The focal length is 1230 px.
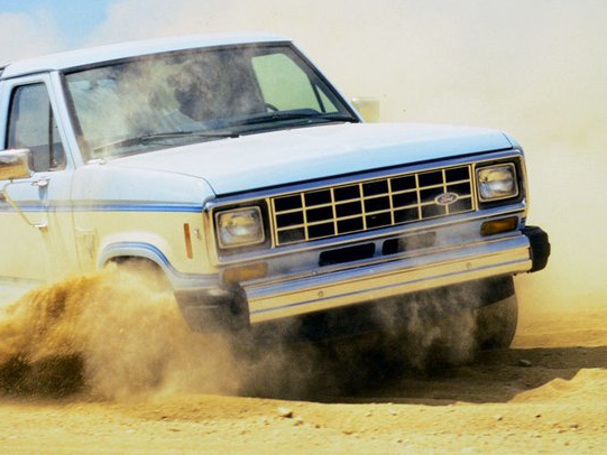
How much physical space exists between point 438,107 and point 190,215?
11205mm

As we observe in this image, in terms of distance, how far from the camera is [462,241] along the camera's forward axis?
6011 mm

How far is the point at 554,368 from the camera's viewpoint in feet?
20.4

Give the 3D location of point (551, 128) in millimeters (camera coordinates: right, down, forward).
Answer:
(3602, -1445, 18020)

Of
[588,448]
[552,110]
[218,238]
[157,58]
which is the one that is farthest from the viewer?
[552,110]

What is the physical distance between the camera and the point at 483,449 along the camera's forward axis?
4.61m

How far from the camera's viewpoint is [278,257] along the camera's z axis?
18.4 feet

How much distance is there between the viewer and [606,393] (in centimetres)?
554

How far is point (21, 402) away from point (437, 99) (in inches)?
451

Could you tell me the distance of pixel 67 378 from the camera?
247 inches

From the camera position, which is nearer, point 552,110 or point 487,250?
point 487,250

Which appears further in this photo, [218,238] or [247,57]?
[247,57]

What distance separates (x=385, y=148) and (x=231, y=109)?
1.24 metres

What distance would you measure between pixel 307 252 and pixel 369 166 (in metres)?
0.50

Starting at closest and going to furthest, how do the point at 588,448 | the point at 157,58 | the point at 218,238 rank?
the point at 588,448, the point at 218,238, the point at 157,58

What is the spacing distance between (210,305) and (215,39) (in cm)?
227

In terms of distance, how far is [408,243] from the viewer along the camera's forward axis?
5.87 metres

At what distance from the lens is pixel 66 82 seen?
6672mm

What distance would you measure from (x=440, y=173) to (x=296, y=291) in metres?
0.96

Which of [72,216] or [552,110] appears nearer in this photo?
[72,216]

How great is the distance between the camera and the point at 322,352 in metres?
6.44

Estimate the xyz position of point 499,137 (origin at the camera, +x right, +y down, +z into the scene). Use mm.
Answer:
(981, -452, 6190)

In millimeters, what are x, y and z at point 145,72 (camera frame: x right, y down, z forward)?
(-868, -852, 6733)
